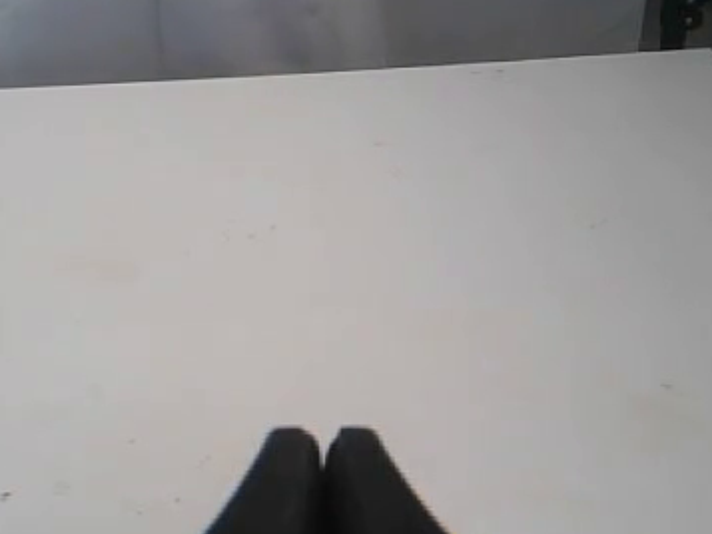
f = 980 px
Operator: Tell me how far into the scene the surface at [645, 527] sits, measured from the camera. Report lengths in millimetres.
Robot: 344 millimetres
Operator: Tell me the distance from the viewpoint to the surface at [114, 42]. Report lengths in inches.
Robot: 31.6 inches
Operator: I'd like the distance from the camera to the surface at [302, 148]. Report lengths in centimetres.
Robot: 59.5 centimetres
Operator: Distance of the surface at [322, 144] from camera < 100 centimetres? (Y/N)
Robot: Y
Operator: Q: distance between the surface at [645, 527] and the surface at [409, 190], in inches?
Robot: 10.0 inches
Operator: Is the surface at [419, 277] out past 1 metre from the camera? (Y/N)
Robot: N
